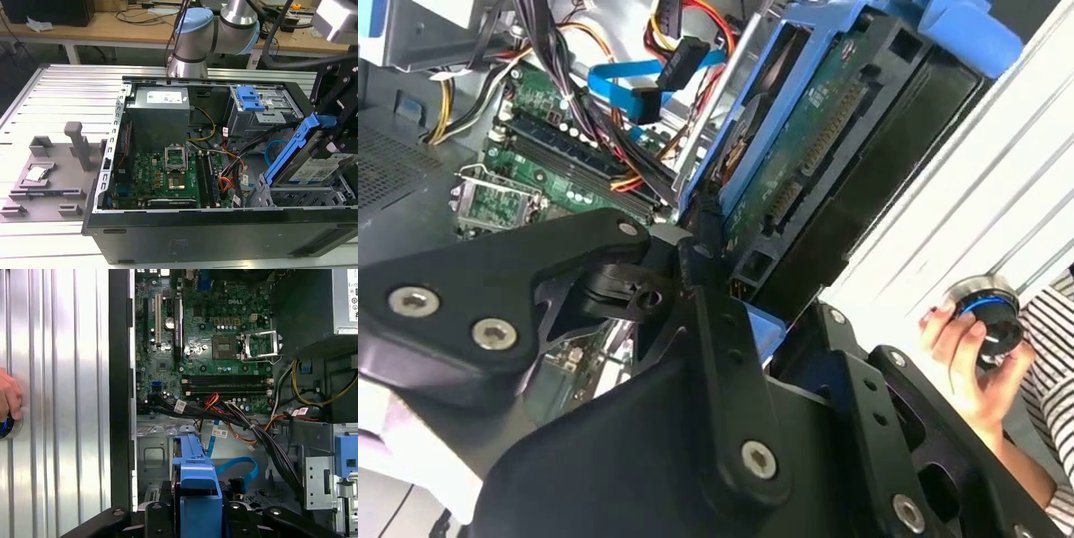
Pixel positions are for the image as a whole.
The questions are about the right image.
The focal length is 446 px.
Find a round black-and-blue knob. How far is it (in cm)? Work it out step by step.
Position in the image: (985, 320)
Edge pixels: (971, 275), (1008, 352)
Apparent size = √((1008 − 971)² + (352 − 275)²) = 85 px
Physical size ≈ 7.7 cm
Depth = focal length × physical size ÷ apparent size = 446 × 7.7 ÷ 85 = 40.4 cm
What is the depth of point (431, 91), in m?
0.366
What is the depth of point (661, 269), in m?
0.117
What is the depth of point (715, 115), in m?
0.228
